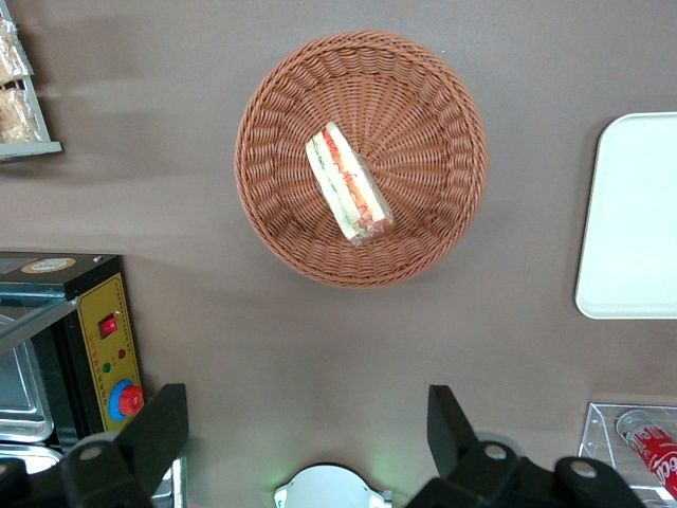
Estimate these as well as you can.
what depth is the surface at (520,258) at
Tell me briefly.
Seen from the camera, the surface at (520,258) lies at a depth of 54.9 cm.

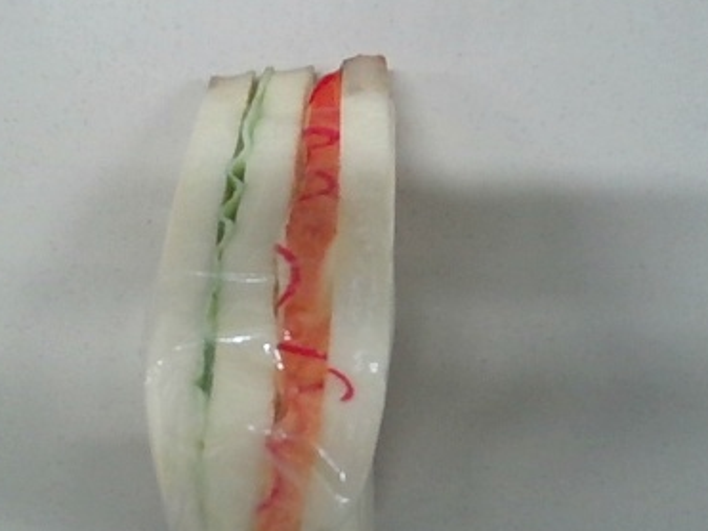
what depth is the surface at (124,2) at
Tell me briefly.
Seen from the camera, the surface at (124,2) lies at a depth of 19.4 cm.

